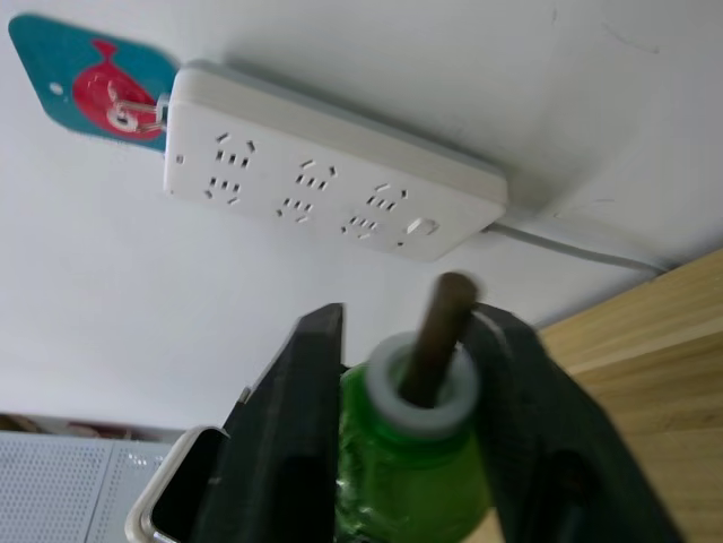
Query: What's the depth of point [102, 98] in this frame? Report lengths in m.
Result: 0.22 metres
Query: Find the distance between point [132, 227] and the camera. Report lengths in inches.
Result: 13 inches
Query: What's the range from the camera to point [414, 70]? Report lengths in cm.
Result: 20 centimetres
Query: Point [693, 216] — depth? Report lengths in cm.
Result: 29 centimetres
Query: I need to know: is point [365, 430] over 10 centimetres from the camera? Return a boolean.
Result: false
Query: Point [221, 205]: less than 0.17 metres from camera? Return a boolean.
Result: false
